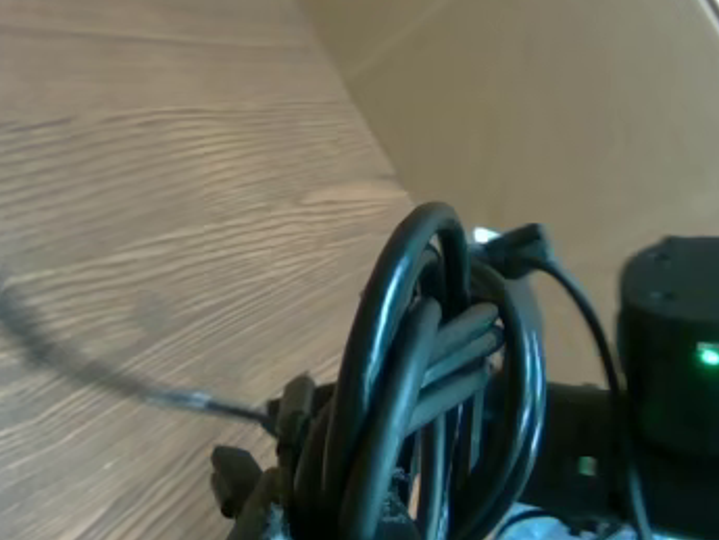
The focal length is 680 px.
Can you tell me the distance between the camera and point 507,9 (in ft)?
2.787

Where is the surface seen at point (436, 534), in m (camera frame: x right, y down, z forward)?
(0.014, 0.048, 0.123)

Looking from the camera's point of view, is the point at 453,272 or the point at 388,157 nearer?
the point at 453,272

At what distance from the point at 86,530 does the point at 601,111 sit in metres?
0.713

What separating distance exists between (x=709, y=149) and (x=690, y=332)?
64.4cm

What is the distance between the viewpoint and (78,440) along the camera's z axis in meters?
0.435

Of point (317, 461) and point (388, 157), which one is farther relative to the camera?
point (388, 157)

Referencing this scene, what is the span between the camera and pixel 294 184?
763 millimetres

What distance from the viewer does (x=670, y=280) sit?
0.809 ft

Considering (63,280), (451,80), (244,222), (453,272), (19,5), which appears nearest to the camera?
(453,272)

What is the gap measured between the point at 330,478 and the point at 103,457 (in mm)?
406

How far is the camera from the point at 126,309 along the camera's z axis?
0.510 metres

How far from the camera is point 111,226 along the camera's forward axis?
1.756ft

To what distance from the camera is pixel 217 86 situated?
2.409 feet

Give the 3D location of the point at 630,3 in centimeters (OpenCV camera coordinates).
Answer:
(31.2, -30.8, 78.4)

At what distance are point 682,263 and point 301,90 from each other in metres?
0.690

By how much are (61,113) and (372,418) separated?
54.2 cm

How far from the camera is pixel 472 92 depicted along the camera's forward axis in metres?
0.896

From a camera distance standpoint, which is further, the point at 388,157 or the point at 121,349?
the point at 388,157

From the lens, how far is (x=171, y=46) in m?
0.702

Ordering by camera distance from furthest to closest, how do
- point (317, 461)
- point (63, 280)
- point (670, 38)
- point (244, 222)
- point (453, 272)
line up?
point (670, 38) → point (244, 222) → point (63, 280) → point (453, 272) → point (317, 461)

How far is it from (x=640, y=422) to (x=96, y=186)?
0.443m

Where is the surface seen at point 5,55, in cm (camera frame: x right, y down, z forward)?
(-28.3, -17.1, 52.8)
